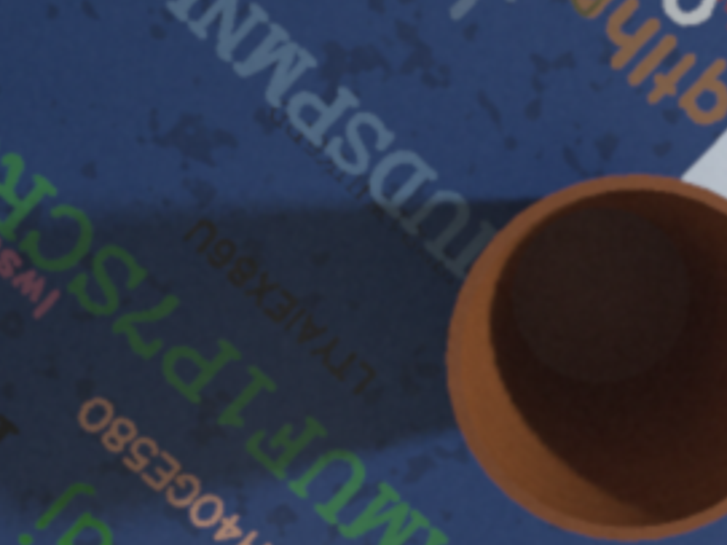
Relative to the camera, is the cup at (x=634, y=358) nearer than the point at (x=537, y=495)?
Answer:
no
What is the depth value of the point at (x=384, y=473) (cm)? Tell me briefly.
Answer:
Measured from the camera, the point at (x=384, y=473) is 37.8 cm away.
Along the viewing direction, how far away is the point at (x=639, y=52) (cm)? Tell me briefly.
Answer:
The point at (x=639, y=52) has a depth from the camera of 35.3 cm.
